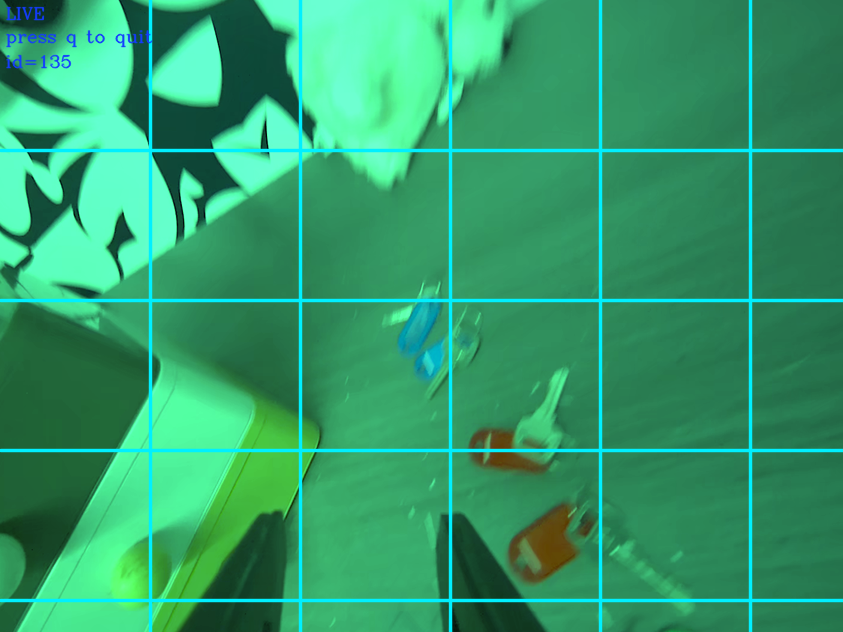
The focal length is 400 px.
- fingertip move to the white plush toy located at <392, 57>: 0.6 inches to the right / 4.3 inches up / 13.4 inches forward
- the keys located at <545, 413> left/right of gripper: right
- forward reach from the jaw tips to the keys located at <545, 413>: 4.8 inches
